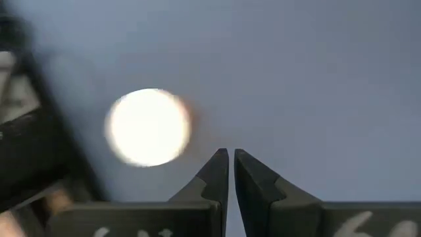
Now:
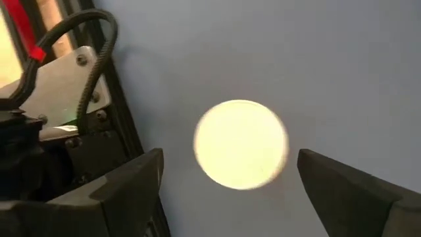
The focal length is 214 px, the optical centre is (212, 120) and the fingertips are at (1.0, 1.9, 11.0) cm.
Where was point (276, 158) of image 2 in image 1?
[178, 142]
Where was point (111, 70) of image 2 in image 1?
[36, 72]
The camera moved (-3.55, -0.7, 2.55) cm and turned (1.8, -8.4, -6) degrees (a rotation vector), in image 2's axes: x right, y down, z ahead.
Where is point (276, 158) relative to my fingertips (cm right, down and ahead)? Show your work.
Same point in image 1: (178, 142)
Lens distortion: small
With the camera's turn undone = (178, 142) rotated by (-1.8, 8.4, 6) degrees = (207, 146)
Parallax in x = 207 - 276 = -69 px
Pixels from centre = 207 - 212 = -5 px
Depth = (focal length * move right - pixels from centre * move ahead) / parallax = (214 * (-3.55) - (-5) * 2.55) / (-69) = (-759.7 - (-12.75)) / (-69) = -746.95 / (-69) = 10.8 cm
Right of the camera = (x - centre x) * depth / focal length = (276 - 212) * 10.8 / 214 = 3.2 cm
Down from the camera = (y - centre y) * depth / focal length = (158 - 120) * 10.8 / 214 = 1.9 cm
Offset = (right, down, depth) - fingertips = (3.2, 1.9, 10.8) - (1.0, 1.9, 11.0) = (2.2, 0.0, -0.2) cm
Is that point where the fingertips would close? maybe
